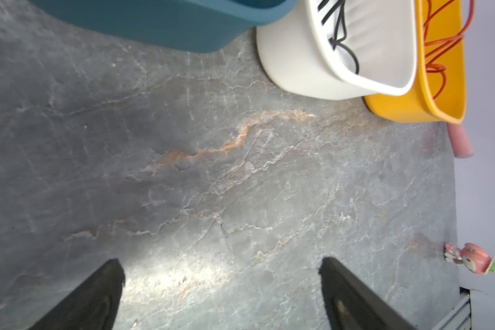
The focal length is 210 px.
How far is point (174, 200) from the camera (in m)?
0.144
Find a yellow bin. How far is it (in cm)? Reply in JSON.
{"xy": [412, 107], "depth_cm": 23.7}
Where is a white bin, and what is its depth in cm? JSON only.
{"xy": [301, 62], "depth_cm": 14.9}
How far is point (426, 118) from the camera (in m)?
0.257
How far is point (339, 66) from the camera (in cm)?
13.5
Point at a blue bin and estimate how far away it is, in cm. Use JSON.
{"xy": [136, 5], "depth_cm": 8.9}
